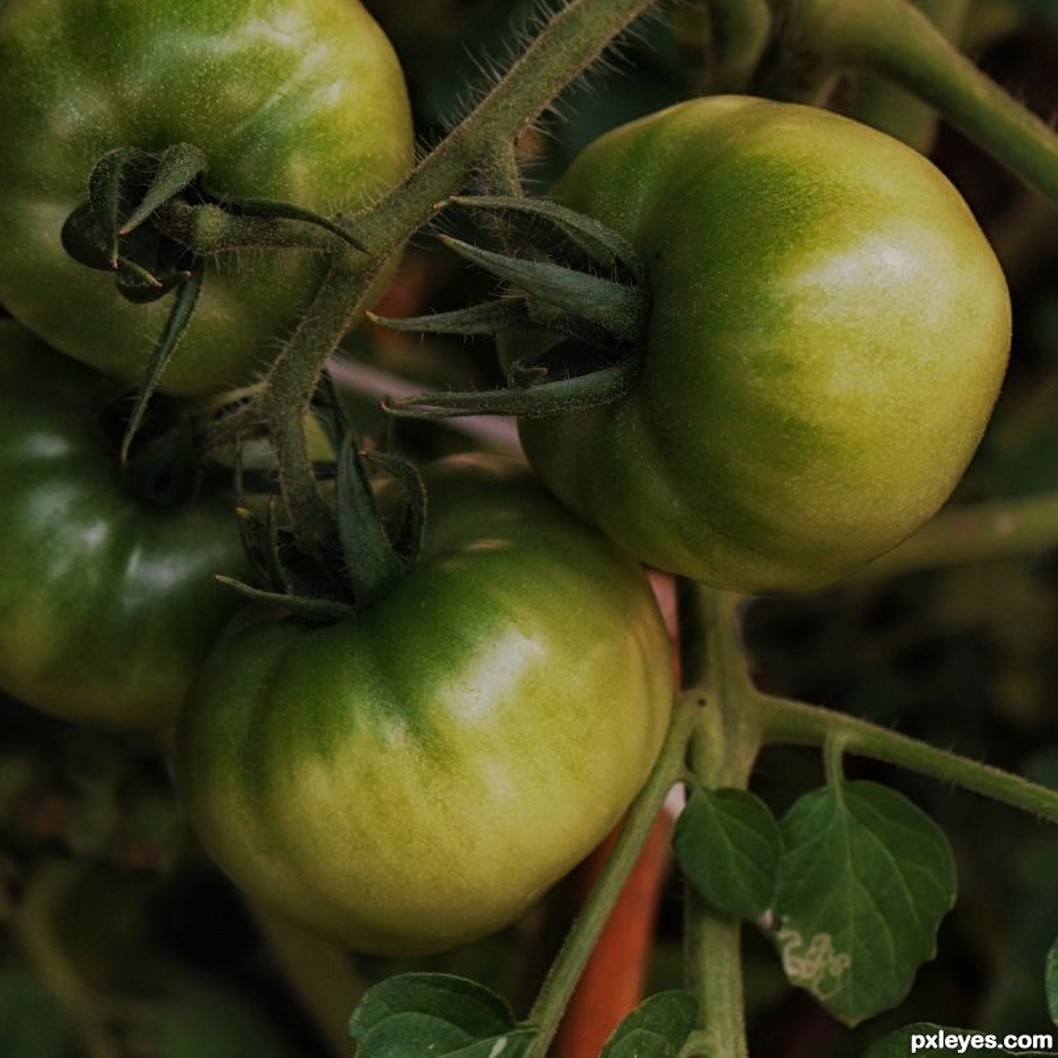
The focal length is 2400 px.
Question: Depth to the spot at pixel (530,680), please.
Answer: I'd say 32 cm.

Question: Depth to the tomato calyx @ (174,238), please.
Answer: I'd say 32 cm.

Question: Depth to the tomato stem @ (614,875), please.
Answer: I'd say 34 cm.

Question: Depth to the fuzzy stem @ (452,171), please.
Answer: I'd say 32 cm.

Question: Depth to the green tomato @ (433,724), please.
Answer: I'd say 32 cm.

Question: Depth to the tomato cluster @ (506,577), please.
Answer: I'd say 33 cm.

